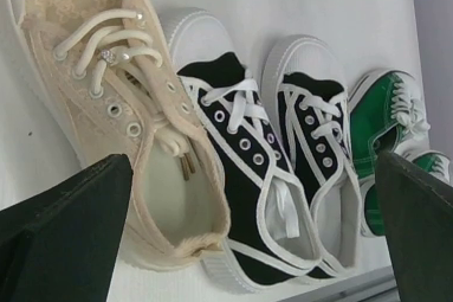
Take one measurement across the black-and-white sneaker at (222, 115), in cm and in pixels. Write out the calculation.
Actual size ≈ 23.3 cm
Endpoints: (192, 10), (270, 285)
Apparent size = √((270 - 192)² + (285 - 10)²) = 286 px
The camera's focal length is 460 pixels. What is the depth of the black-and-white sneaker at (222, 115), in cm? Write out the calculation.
Depth = focal length × actual size / apparent size = 460 × 23.3 / 286 = 37.5 cm
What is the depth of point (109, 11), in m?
0.274
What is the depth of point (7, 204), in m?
0.290
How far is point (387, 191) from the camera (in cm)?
13.4
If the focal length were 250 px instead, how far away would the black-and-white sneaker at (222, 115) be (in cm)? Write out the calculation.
Depth = focal length × actual size / apparent size = 250 × 23.3 / 286 = 20.4 cm
